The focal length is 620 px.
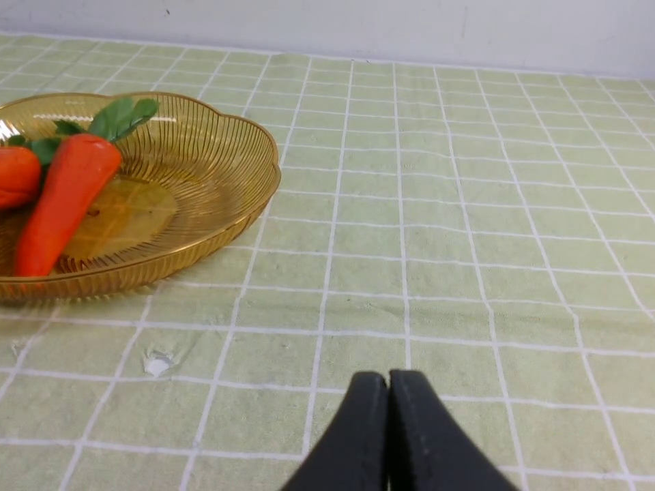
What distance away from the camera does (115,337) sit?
33.3cm

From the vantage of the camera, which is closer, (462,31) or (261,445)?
(261,445)

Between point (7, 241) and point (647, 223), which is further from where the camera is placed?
point (647, 223)

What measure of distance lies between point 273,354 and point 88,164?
0.193m

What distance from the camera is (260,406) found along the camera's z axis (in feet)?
0.972

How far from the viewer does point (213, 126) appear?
0.484 metres

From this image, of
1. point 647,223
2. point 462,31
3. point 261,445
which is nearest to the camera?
point 261,445

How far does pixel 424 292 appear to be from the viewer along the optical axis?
1.220 ft

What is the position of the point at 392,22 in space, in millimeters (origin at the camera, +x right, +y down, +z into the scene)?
(76, -259, 723)

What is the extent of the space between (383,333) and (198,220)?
0.161m

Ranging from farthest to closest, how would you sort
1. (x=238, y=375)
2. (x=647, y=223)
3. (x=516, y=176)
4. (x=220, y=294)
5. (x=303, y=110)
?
1. (x=303, y=110)
2. (x=516, y=176)
3. (x=647, y=223)
4. (x=220, y=294)
5. (x=238, y=375)

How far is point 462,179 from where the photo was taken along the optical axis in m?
0.497

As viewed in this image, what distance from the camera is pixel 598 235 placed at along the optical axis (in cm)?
43.3

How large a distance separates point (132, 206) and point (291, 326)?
0.168 metres

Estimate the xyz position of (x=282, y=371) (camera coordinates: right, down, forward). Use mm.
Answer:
(-23, 64, 316)

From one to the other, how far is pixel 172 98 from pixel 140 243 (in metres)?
0.148

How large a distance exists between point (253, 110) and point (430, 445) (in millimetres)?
543

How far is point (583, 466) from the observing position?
0.270 meters

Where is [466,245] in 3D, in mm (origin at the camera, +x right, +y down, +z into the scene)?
(94, 0, 416)

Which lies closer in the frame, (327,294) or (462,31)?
(327,294)

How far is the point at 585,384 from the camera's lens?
0.312m

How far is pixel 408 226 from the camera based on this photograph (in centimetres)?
43.4

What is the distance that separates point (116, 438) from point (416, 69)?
56.3 cm
